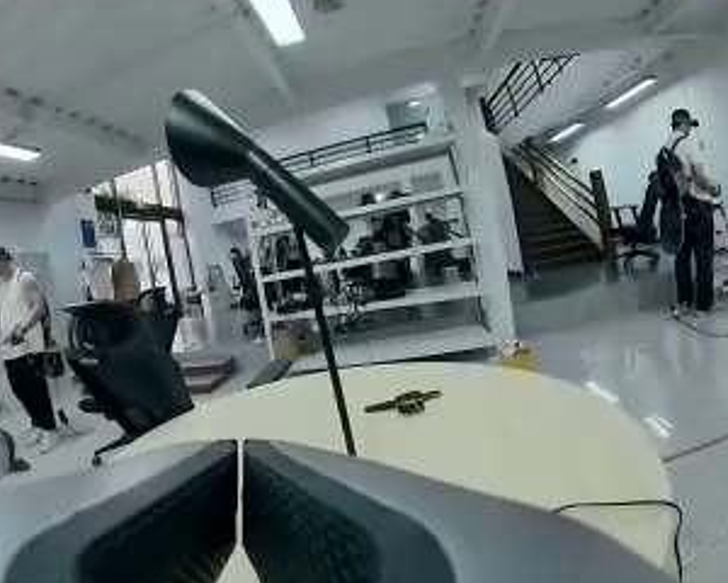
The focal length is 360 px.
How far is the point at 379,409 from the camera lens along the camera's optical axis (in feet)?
2.766

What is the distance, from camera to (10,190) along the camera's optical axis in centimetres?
314.5

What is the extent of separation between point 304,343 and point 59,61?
3.289 metres

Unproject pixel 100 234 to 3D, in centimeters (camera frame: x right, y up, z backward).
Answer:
(-369.8, 78.5, -428.0)

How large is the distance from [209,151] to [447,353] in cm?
321.3

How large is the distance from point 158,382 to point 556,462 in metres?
0.892

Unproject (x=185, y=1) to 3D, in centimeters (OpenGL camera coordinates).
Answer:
(-101.2, 187.2, -173.7)

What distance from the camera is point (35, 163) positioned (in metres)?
2.974

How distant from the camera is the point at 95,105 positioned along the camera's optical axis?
2473 millimetres

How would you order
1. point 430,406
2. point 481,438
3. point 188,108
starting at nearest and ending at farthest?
point 188,108
point 481,438
point 430,406

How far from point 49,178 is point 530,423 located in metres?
5.490

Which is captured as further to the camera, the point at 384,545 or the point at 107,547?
the point at 384,545

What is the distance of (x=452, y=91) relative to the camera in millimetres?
3332

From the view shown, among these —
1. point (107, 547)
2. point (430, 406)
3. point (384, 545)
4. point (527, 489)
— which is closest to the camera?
point (107, 547)

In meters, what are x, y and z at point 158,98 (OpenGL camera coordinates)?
(-1.840, 1.846, -2.799)

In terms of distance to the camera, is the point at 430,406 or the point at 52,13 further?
the point at 52,13

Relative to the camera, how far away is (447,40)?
3319mm

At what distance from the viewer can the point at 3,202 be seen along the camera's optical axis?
3.156 meters

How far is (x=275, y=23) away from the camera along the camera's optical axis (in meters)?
1.837

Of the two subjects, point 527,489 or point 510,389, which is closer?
point 527,489

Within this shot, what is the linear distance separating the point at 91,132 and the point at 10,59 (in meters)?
1.367

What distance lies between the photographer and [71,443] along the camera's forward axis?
2.300 metres

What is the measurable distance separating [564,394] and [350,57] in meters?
3.499
